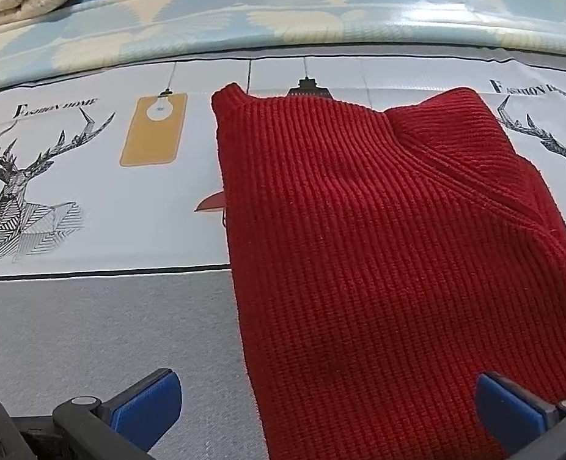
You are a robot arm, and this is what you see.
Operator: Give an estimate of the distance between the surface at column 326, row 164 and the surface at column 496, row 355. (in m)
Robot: ~0.168 m
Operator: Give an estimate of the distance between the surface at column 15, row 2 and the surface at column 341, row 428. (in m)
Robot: ~0.919 m
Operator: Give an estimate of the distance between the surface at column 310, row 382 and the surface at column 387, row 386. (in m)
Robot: ~0.041 m
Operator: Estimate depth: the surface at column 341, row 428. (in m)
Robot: ~0.221 m
